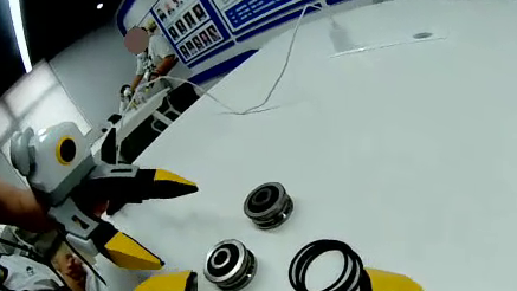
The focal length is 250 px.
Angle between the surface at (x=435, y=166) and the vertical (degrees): 90
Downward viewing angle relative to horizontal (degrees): 26
